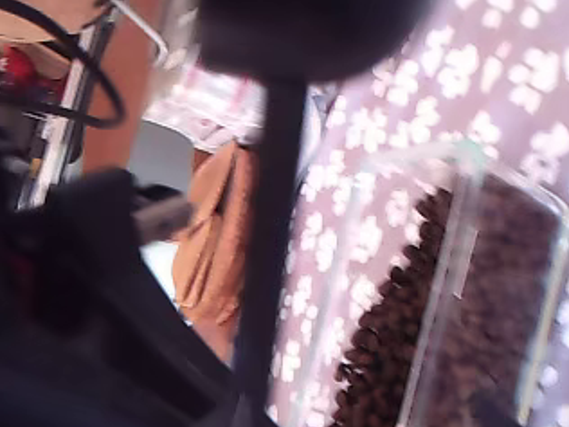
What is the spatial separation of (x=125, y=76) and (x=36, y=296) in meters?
0.86

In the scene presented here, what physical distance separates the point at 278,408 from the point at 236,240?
7.98 inches

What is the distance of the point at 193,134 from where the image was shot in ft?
2.84

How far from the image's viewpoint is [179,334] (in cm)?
17.8

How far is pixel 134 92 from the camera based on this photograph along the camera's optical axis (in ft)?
3.39

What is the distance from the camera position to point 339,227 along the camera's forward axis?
23.54 inches

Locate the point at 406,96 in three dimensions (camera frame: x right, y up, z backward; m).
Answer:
(0.083, 0.080, -0.555)

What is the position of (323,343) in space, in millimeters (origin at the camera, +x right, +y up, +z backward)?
(27, -90, -562)

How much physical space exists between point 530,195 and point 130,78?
76.4 cm

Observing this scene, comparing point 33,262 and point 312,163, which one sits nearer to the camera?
point 33,262

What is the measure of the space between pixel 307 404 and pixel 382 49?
465 millimetres

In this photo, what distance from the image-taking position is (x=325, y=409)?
1.718 feet

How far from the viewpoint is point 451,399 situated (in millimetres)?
318

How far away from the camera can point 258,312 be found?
0.471ft

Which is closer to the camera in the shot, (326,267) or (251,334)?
(251,334)

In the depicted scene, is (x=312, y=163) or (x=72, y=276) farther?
(x=312, y=163)

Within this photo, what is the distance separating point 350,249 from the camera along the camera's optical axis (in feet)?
1.85
